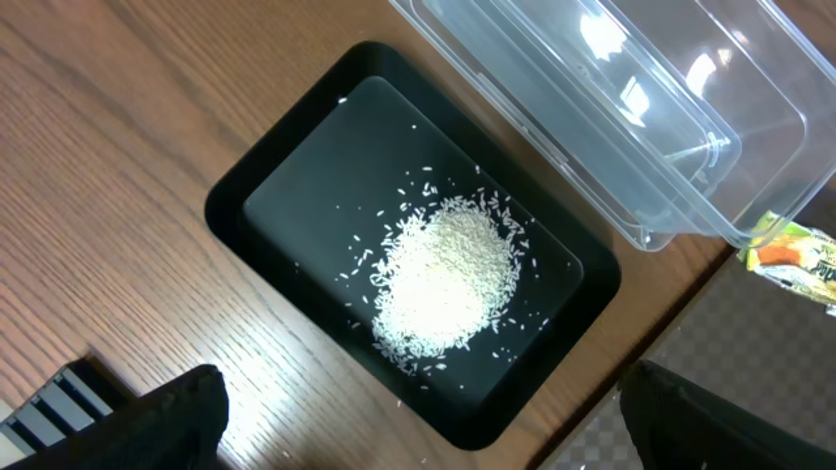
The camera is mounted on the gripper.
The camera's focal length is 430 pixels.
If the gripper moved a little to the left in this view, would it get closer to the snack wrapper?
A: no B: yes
A
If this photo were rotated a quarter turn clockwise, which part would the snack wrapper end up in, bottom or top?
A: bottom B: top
A
